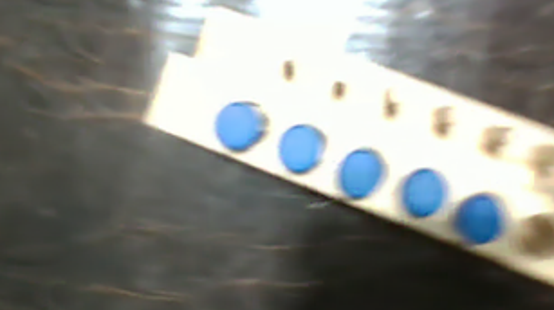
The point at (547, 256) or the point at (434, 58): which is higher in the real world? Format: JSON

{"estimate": "point at (547, 256)"}

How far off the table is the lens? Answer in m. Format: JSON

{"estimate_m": 0.455}

